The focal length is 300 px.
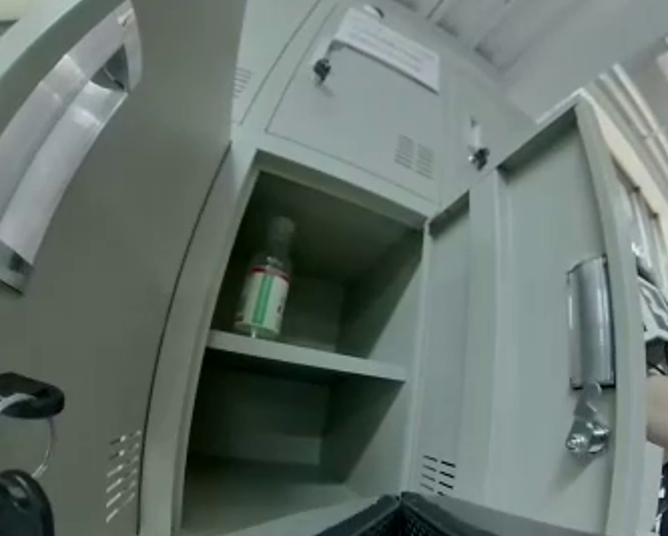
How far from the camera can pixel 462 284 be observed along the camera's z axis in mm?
310

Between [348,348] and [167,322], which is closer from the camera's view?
[167,322]

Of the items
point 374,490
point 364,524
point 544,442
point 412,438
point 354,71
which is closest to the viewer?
point 364,524

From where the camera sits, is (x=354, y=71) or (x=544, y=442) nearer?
(x=544, y=442)

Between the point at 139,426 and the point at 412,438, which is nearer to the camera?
the point at 139,426

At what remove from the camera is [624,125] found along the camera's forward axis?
290.2 centimetres

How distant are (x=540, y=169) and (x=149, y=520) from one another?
1.575ft

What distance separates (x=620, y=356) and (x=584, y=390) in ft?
0.094

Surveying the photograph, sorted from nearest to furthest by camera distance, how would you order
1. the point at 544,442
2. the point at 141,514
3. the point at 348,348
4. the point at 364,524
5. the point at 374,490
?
the point at 364,524
the point at 544,442
the point at 141,514
the point at 374,490
the point at 348,348

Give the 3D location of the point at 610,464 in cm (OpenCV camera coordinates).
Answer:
(15.7, 10.5, 10.3)

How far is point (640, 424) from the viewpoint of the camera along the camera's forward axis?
3.71 inches

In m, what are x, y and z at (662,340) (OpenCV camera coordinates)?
(0.236, 0.037, 0.139)

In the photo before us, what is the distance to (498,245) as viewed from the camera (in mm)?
258

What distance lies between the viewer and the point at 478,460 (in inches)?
7.40

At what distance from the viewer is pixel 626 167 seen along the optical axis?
321.2 centimetres

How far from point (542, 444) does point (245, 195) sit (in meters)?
0.374

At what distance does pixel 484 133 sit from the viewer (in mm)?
551

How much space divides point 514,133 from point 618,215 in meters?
0.573

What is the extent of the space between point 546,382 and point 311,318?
0.556 metres

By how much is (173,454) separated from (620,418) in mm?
334

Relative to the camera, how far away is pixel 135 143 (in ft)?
0.480

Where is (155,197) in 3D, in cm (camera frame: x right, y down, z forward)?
(-11.7, -4.9, 19.6)

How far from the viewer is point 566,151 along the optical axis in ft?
0.728
